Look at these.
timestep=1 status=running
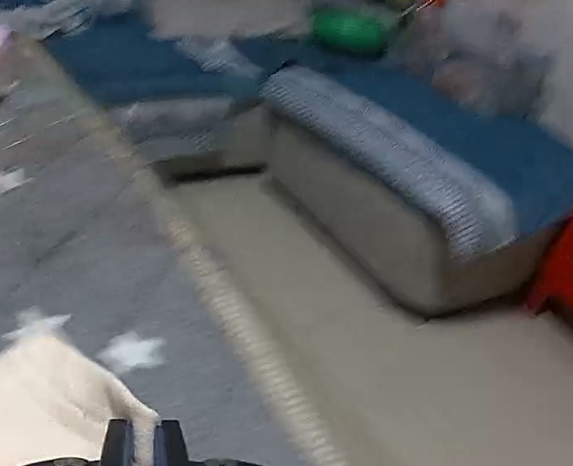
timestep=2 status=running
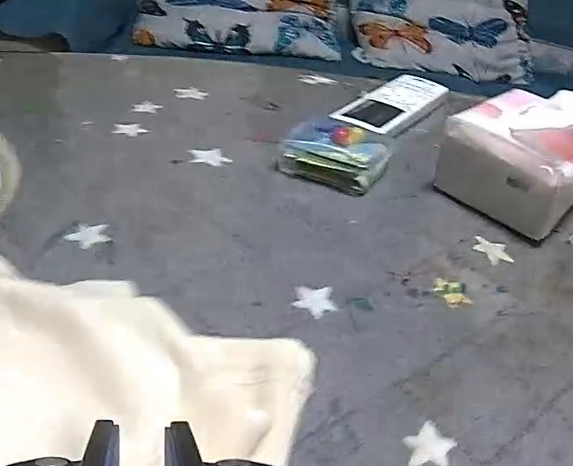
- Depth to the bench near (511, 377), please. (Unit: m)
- 0.27 m
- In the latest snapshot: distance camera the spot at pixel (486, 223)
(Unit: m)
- 0.39 m
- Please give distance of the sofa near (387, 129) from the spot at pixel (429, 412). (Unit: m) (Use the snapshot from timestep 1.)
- 0.67 m
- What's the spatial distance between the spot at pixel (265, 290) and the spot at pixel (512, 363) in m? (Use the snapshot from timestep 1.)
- 0.64 m
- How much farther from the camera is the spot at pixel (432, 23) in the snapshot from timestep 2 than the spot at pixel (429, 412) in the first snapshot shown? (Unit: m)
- 0.63 m
